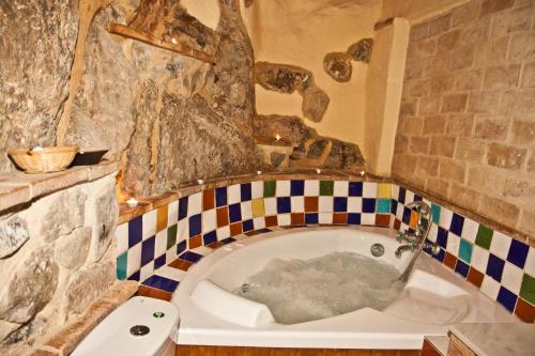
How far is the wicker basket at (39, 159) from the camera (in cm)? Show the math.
Edge pixels: (8, 155), (78, 150)
Actual size ≈ 17.2 cm
Apparent size = √((78 - 8)² + (155 - 150)²) = 70 px
Focal length ≈ 330 px
Distance from the camera = focal length × actual size / apparent size = 330 × 17.2 / 70 = 81.1 cm
